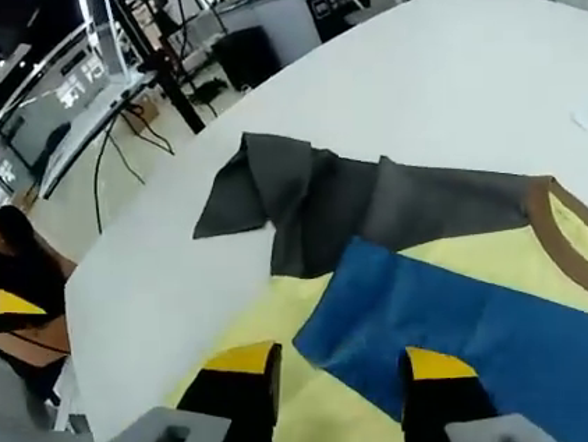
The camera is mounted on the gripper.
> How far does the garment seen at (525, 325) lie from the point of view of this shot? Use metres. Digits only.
0.122
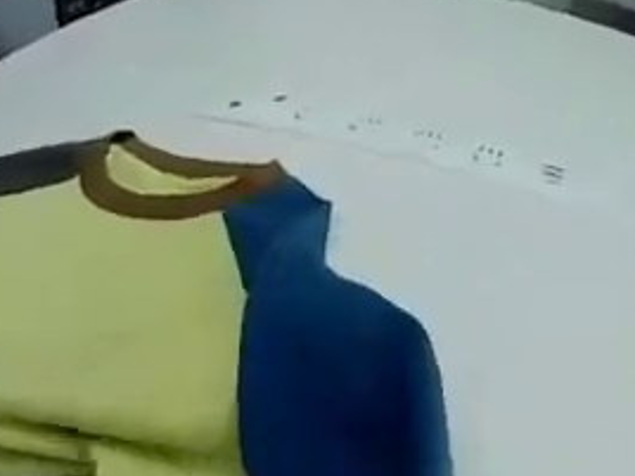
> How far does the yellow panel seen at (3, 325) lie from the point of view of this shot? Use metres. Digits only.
0.194
